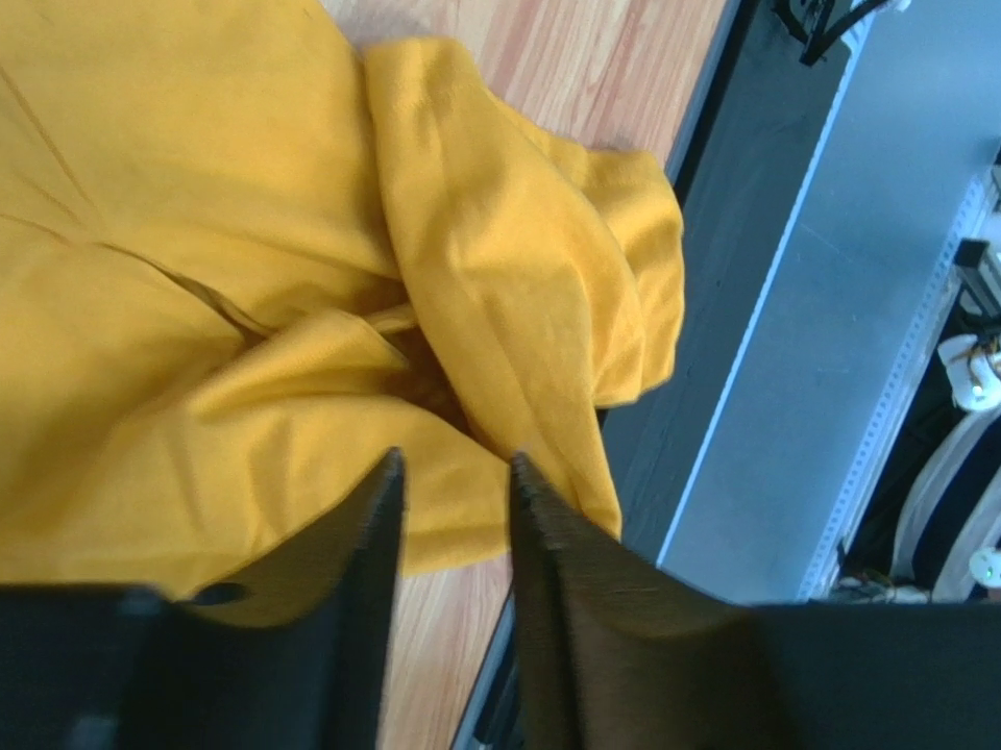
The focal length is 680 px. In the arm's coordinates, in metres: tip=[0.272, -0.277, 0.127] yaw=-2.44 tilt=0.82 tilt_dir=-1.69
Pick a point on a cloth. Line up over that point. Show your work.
Cloth: at (201, 256)
Spot straight below the gripper: (273, 356)
Error right in the image ≈ -0.015 m
Error up in the image ≈ 0.032 m
Image right, in the arm's axes = (cos(yaw), sin(yaw)) = (cos(-2.44), sin(-2.44)) = (-0.764, -0.645)
Image up, in the arm's axes = (-sin(yaw), cos(yaw)) = (0.645, -0.764)
Move = error right · image right + error up · image up = -0.015 · (-0.764, -0.645) + 0.032 · (0.645, -0.764) = (0.032, -0.015) m
New position = tip + move = (0.272, -0.277) + (0.032, -0.015) = (0.304, -0.292) m
Distance to move = √(0.032² + (-0.015)²) = 0.035 m
Lined up to begin with (within 0.02 m)? 0.035 ≥ 0.02, so no
